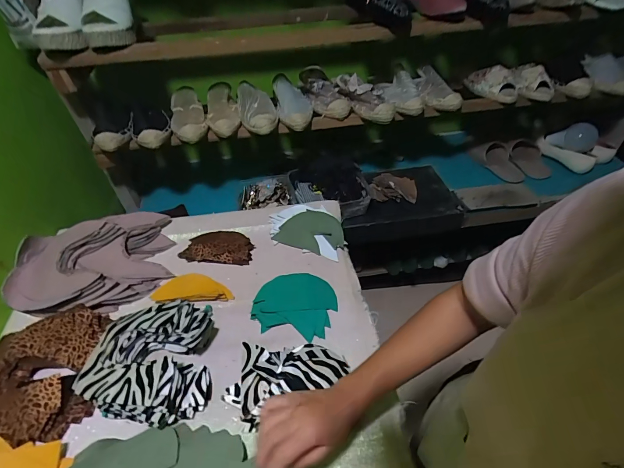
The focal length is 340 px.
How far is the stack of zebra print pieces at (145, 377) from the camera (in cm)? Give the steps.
Edges: (72, 384), (212, 384)
Real size ≈ 20.9 cm
Size in the image = 212 - 72 = 140 px
Distance = focal length × real size / size in the image = 340 × 20.9 / 140 = 50.8 cm
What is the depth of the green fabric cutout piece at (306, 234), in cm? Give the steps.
Edges: (278, 227), (343, 247)
Real size ≈ 14.4 cm
Size in the image = √((343 - 278)² + (247 - 227)²) = 68 px
Distance = focal length × real size / size in the image = 340 × 14.4 / 68 = 72.0 cm
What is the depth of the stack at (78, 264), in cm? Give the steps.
Edges: (2, 296), (173, 274)
Real size ≈ 32.2 cm
Size in the image = √((173 - 2)² + (296 - 274)²) = 172 px
Distance = focal length × real size / size in the image = 340 × 32.2 / 172 = 63.7 cm
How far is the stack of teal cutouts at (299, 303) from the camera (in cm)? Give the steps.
Edges: (251, 308), (337, 307)
Real size ≈ 15.3 cm
Size in the image = √((337 - 251)² + (308 - 307)²) = 86 px
Distance = focal length × real size / size in the image = 340 × 15.3 / 86 = 60.5 cm
